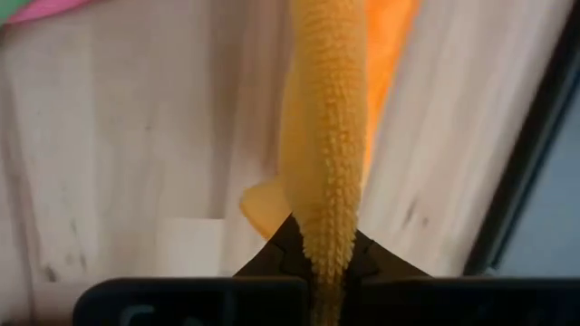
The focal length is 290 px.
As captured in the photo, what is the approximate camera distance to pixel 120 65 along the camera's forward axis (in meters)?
0.185

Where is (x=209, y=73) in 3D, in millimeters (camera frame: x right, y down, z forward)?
(-52, -61, 197)

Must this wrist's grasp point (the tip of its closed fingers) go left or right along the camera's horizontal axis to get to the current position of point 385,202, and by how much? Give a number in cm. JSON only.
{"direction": "right", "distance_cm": 7.7}

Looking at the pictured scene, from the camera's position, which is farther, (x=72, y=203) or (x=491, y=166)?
(x=491, y=166)

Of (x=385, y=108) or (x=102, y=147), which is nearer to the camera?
(x=102, y=147)

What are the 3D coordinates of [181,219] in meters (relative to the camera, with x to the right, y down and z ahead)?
(-0.082, 0.043, 0.229)

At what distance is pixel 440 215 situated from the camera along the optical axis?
27.5 cm

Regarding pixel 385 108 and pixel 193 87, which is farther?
pixel 385 108

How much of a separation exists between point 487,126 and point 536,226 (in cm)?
12.3

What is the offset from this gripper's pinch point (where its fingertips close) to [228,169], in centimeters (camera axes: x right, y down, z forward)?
(-5.4, -1.5, 11.3)

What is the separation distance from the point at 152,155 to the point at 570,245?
1.377 ft

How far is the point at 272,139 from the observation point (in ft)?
0.725

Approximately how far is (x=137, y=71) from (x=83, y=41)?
0.033 meters

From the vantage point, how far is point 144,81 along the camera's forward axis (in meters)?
0.191

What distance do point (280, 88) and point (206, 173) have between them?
83mm

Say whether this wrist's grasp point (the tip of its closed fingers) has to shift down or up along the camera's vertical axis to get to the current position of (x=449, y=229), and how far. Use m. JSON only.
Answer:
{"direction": "down", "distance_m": 0.044}

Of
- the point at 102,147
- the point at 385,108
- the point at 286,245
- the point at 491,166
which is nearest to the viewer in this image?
the point at 286,245

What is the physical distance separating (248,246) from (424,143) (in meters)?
0.172

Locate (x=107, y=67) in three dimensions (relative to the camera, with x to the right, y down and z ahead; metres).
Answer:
(-0.113, -0.062, 0.184)

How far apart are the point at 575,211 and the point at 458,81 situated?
0.654 ft

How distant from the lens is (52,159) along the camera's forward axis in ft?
0.643

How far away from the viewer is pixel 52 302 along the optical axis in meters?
0.231

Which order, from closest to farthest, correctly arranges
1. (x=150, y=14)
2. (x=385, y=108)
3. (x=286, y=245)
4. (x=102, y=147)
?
(x=286, y=245) < (x=150, y=14) < (x=102, y=147) < (x=385, y=108)

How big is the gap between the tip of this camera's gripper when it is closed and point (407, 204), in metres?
0.184

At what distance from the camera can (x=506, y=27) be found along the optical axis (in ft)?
0.738

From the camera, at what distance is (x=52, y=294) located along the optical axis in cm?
22.9

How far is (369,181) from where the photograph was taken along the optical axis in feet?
0.817
